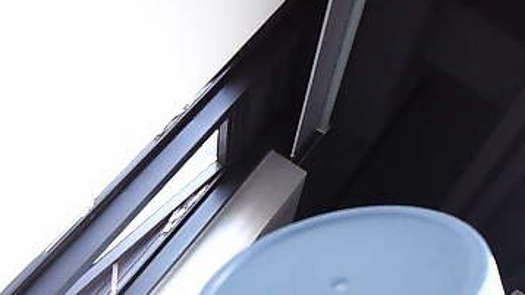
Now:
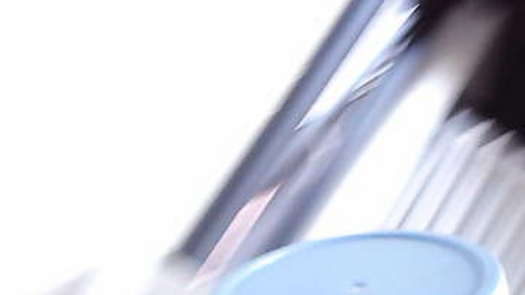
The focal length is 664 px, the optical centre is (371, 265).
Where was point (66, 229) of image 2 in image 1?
out of view
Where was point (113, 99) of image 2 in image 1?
out of view
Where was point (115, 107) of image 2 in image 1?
out of view
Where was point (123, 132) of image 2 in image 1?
out of view
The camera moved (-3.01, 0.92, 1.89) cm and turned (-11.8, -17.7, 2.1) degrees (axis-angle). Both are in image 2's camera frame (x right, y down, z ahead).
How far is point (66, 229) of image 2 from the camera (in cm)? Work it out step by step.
In image 1: out of view, so can't triangulate
Estimated depth ≈ 118.9 cm
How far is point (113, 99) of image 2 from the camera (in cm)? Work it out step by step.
In image 1: out of view, so can't triangulate
Estimated depth ≈ 115.6 cm
